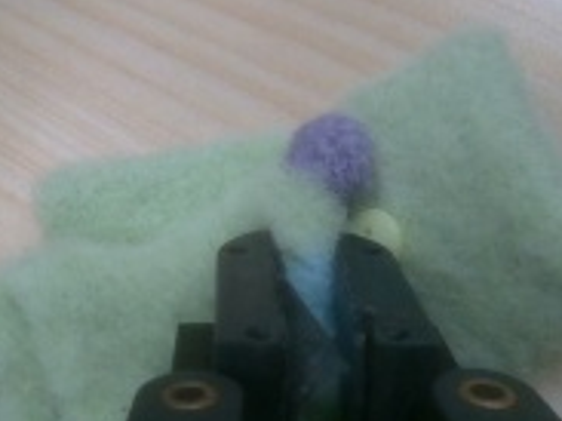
Quick one: depth of the spot at column 81, row 115 in centimeters? No need to be exact. Digits only.
14
depth check: the spot at column 419, row 385 vs the spot at column 440, row 59, which is farther
spot at column 440, row 59
Is the spot at column 440, row 290 at less than 5cm from the camera?
nope
Report the point-to-point distance between the spot at column 425, row 66 and the spot at column 440, row 290. (in centimeters) No need to be exact. Digits only.
4
Camera-to-spot at column 112, row 388 range in centimeters? No need to be exact. Digits only.
9
distance from camera to the spot at column 425, row 66 in centimeters? No need to be exact. Digits only.
12
How far does the spot at column 262, row 314 lie from the point of view of this shot in centimeters? No need to be exact. Digits only.
8
How far is the spot at column 440, row 59 away from the spot at column 112, row 388 in centimeters? No need to be exact. Digits only.
8
